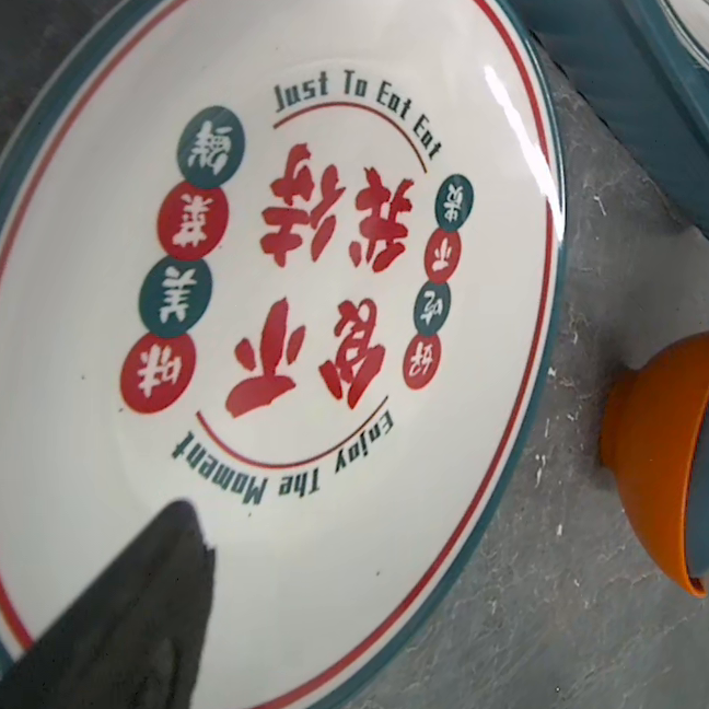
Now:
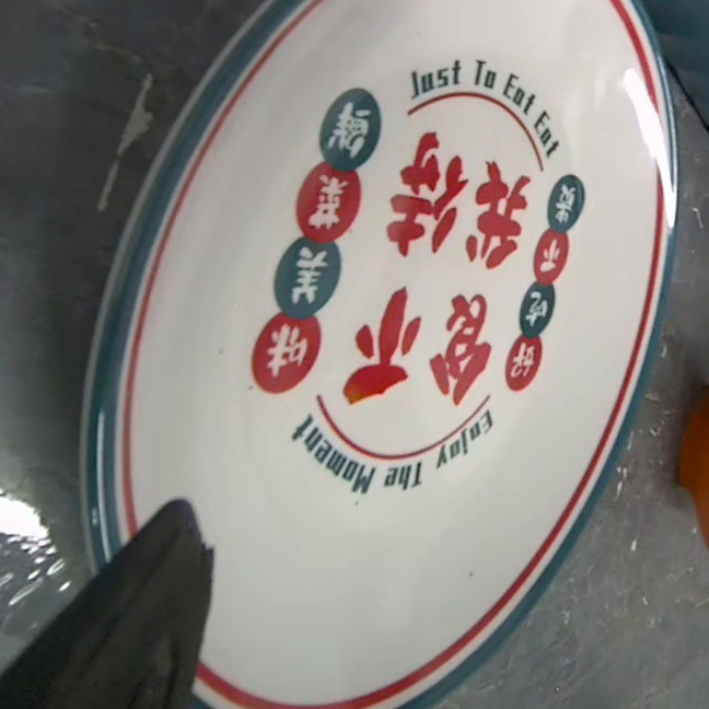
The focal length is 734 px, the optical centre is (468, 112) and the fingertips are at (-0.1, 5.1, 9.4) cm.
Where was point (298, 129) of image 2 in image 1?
[151, 150]
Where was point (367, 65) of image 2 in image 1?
[223, 82]
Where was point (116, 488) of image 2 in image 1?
out of view
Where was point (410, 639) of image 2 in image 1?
[315, 643]
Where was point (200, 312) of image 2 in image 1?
[54, 340]
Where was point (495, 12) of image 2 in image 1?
[357, 22]
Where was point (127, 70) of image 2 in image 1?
out of view
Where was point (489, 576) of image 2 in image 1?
[397, 572]
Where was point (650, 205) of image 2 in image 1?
[539, 198]
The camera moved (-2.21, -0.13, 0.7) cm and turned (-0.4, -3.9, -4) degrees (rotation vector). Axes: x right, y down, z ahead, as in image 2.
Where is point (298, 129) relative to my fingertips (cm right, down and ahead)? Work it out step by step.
In image 1: (151, 150)
Lens distortion: small
Without the rotation = (151, 150) rotated by (0.4, 3.9, 4) degrees = (207, 124)
Shift in x = 207 - 298 = -91 px
Pixels from centre = 207 - 468 = -261 px
Depth = (focal length × move right - pixels from centre × move ahead) / shift = (734 × (-2.21) - (-261) × 0.7) / (-91) = (-1622.14 - (-182.7)) / (-91) = -1439.44 / (-91) = 15.8 cm
Right of the camera = (x - centre x) × depth / focal length = (298 - 468) × 15.8 / 734 = -3.7 cm
Down from the camera = (y - centre y) × depth / focal length = (129 - 112) × 15.8 / 734 = 0.4 cm
From the fingertips = (right, down, depth) - fingertips = (-3.7, 0.4, 15.8) - (-0.1, 5.1, 9.4) = (-3.6, -4.7, 6.4) cm
Between the fingers? no
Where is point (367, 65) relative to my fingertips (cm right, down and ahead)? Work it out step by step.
In image 1: (223, 82)
Lens distortion: small
Without the rotation = (223, 82) rotated by (0.4, 3.9, 4) degrees = (280, 63)
Shift in x = 280 - 367 = -87 px
Pixels from centre = 280 - 468 = -188 px
Depth = (focal length × move right - pixels from centre × move ahead) / shift = (734 × (-2.21) - (-188) × 0.7) / (-87) = (-1622.14 - (-131.6)) / (-87) = -1490.54 / (-87) = 17.1 cm
Right of the camera = (x - centre x) × depth / focal length = (367 - 468) × 17.1 / 734 = -2.4 cm
Down from the camera = (y - centre y) × depth / focal length = (65 - 112) × 17.1 / 734 = -1.1 cm
From the fingertips = (right, down, depth) - fingertips = (-2.4, -1.1, 17.1) - (-0.1, 5.1, 9.4) = (-2.3, -6.2, 7.7) cm
Between the fingers? no
